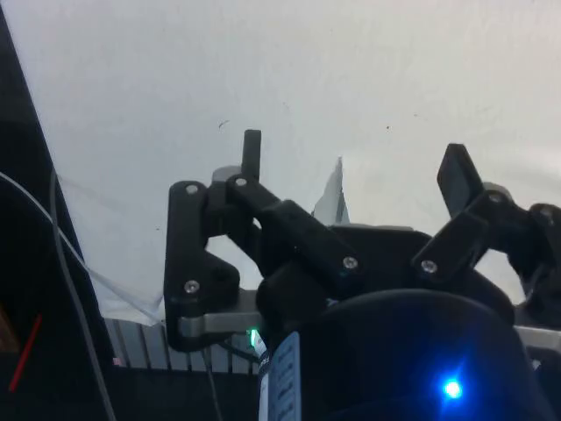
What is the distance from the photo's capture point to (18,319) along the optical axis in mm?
1060

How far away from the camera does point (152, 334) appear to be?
3.128ft

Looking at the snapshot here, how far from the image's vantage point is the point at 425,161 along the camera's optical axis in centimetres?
66.4

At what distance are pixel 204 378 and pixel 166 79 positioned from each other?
0.638 metres

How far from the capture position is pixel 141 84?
0.604 meters

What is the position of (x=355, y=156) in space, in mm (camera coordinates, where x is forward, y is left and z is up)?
(663, -91, 79)

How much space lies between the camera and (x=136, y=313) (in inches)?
35.45

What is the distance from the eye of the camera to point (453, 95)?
1.960 ft

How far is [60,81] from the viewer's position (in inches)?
23.82

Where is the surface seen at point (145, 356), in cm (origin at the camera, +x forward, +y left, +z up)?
(100.3, 25.7, -25.6)

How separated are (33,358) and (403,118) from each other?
89.2 cm

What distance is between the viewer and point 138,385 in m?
1.030

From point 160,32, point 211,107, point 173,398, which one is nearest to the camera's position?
point 160,32

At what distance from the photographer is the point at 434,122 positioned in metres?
0.624

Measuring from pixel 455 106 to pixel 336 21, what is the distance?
17.2 centimetres

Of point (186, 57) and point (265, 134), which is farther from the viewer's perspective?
point (265, 134)

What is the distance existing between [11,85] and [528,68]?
0.577 m

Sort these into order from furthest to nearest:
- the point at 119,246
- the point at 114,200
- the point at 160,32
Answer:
the point at 119,246, the point at 114,200, the point at 160,32

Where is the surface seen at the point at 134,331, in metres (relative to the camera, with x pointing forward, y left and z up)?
(0.948, 0.261, -0.197)

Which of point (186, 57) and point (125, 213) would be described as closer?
point (186, 57)

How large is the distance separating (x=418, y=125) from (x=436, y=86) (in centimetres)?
5.3

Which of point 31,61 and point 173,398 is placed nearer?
point 31,61

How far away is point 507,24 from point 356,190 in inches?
10.24
